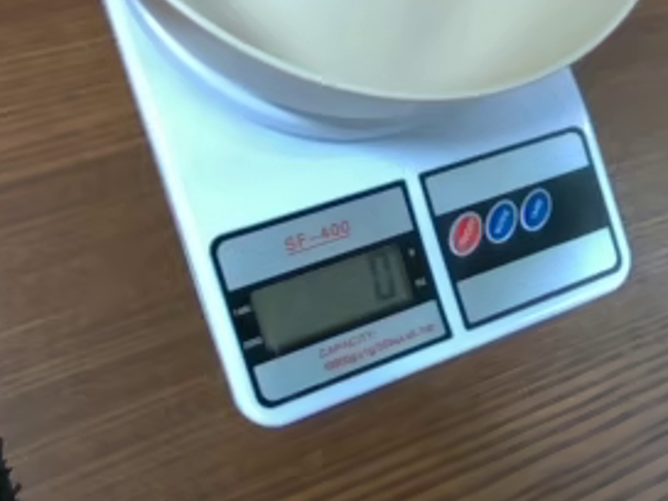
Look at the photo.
> Need depth of the spot at x=236, y=455 from the camera. Reply in plain English.
Estimated at 26.1 cm.
> How far away from the viewer does the spot at x=627, y=33 sit? Reply in plain English.
Roughly 32.1 cm from the viewpoint.
> Depth to the spot at x=185, y=359, please. Reply in plain English.
About 26.2 cm from the camera.
> Quick one: depth of the spot at x=605, y=357? Reply in plain English.
About 29.6 cm.
> What is the depth value of the spot at x=563, y=261? Reply in plain English.
The depth is 28.0 cm.
> What distance separates the spot at x=50, y=345 from the camera? Reply in plain English.
Roughly 25.4 cm from the viewpoint.
> What distance is the spot at x=403, y=359 from the camera at? Reply in plain English.
The spot at x=403, y=359 sits about 26.3 cm away.
